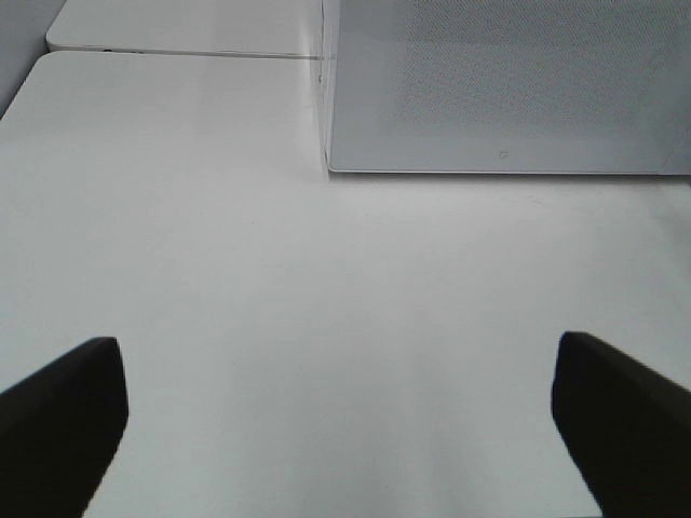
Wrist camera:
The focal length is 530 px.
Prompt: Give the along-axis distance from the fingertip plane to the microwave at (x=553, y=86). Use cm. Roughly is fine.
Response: I'd say 37 centimeters.

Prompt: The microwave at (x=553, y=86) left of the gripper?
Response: No

